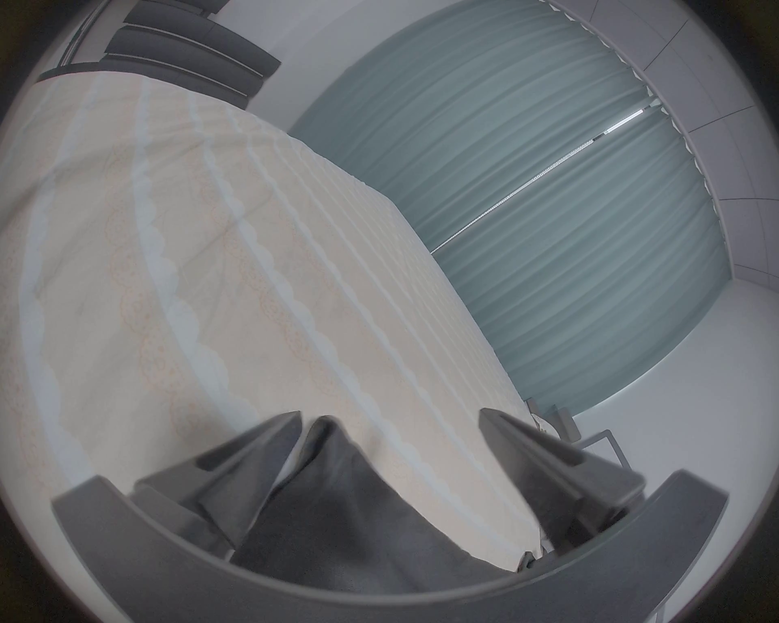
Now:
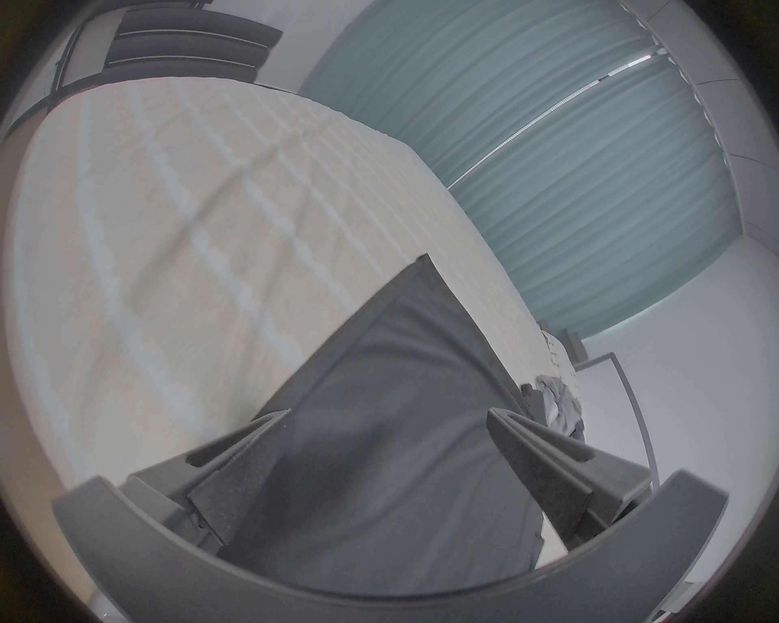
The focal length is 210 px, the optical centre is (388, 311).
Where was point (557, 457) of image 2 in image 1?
on the gripper
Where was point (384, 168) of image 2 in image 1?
[335, 221]
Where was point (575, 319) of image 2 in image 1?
[567, 394]
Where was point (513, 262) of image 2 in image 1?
[501, 336]
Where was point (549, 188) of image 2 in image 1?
[545, 255]
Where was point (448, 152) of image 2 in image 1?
[436, 211]
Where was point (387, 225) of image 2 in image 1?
[267, 395]
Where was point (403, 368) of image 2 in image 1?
out of view
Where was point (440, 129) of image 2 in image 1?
[428, 186]
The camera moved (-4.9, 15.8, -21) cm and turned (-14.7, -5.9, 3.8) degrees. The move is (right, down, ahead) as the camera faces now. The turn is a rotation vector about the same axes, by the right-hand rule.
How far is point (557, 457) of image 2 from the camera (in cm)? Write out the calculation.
Match in image 1: it moves with the camera, so can't triangulate
Depth ≈ 4.2 cm
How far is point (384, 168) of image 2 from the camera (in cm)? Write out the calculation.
Match in image 1: (335, 221)
Lens distortion: too large to triangulate
Depth ≈ 46.1 cm
